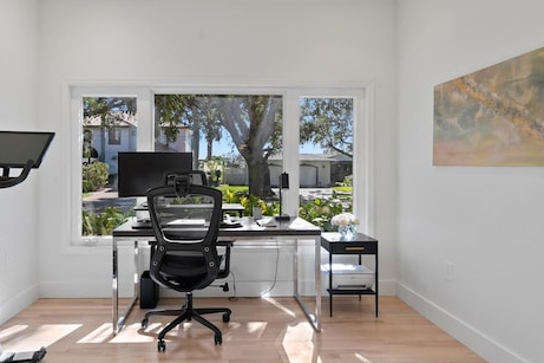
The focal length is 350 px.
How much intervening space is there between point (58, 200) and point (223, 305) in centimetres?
183

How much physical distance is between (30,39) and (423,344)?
13.2 feet

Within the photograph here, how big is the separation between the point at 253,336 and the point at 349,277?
3.28 feet

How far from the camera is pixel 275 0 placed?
3341 millimetres

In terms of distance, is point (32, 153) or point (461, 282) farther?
point (461, 282)

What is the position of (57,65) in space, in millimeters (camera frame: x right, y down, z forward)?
(-2025, -1089, 3076)

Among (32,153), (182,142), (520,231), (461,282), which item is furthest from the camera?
(182,142)

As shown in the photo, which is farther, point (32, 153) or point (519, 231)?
point (519, 231)

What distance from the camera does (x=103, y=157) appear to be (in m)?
3.32

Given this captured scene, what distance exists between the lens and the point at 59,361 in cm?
219

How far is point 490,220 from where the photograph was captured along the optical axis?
2.49 m

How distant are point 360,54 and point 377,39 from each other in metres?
0.22

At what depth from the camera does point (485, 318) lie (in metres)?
2.55

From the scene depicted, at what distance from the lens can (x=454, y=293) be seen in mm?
2835

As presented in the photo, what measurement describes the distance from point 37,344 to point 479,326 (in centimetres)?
303

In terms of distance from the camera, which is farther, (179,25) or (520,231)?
(179,25)

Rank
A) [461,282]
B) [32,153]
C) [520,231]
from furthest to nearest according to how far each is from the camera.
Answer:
[461,282], [520,231], [32,153]

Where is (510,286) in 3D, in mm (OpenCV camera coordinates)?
(1409, 623, 2356)

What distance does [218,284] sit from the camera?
11.1 feet

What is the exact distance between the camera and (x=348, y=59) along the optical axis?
11.5 feet

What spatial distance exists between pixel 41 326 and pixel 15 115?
173cm

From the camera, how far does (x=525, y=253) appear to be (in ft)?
7.37

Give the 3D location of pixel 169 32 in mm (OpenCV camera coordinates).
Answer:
(-981, -1414, 3214)
